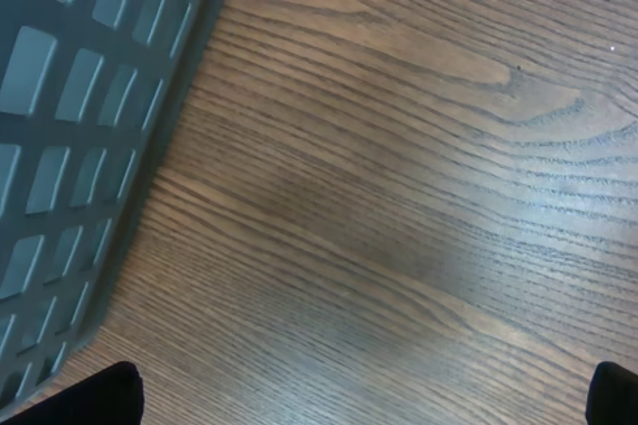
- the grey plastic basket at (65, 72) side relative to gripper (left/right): left
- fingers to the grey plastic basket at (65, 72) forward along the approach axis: 8 centimeters
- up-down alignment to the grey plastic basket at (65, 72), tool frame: up by 6 centimeters
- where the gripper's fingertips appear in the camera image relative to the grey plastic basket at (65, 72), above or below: below
